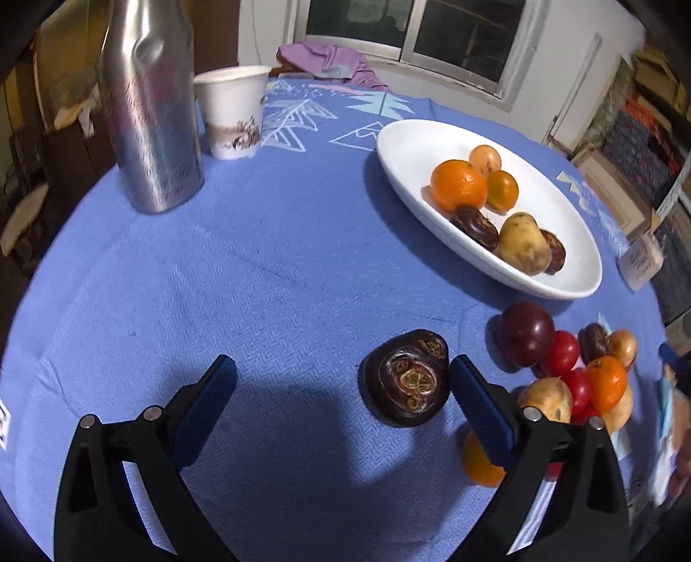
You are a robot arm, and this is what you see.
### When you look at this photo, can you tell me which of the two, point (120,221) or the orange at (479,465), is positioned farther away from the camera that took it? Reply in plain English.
Between point (120,221) and the orange at (479,465), the more distant from the lens is point (120,221).

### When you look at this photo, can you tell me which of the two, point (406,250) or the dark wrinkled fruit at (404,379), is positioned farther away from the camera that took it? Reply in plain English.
Between point (406,250) and the dark wrinkled fruit at (404,379), the more distant from the lens is point (406,250).

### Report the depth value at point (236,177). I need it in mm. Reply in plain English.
Point (236,177) is at a depth of 200mm.

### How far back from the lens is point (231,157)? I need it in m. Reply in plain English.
Point (231,157) lies at roughly 0.213m from the camera.

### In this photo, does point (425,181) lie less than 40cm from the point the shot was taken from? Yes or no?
yes

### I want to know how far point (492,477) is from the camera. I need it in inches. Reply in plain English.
The z-distance from the camera to point (492,477) is 3.2in.

